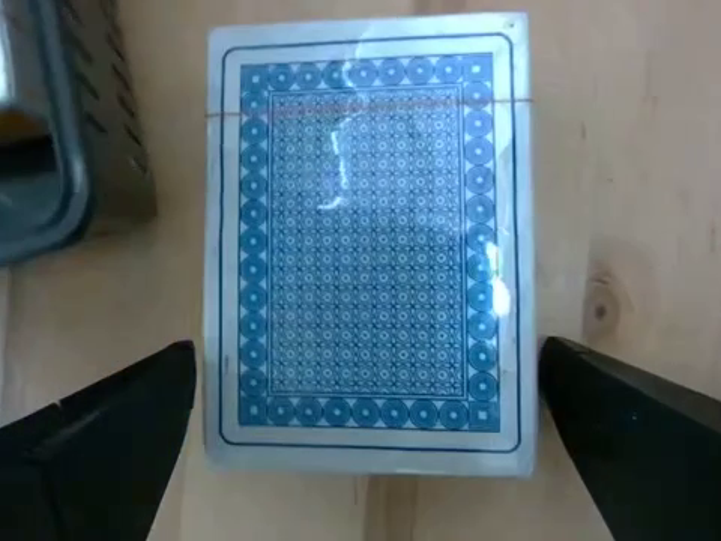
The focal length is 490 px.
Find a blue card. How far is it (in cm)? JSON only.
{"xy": [370, 325], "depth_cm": 8.9}
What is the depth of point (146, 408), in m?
0.08
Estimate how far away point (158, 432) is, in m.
0.09
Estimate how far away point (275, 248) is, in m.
0.09
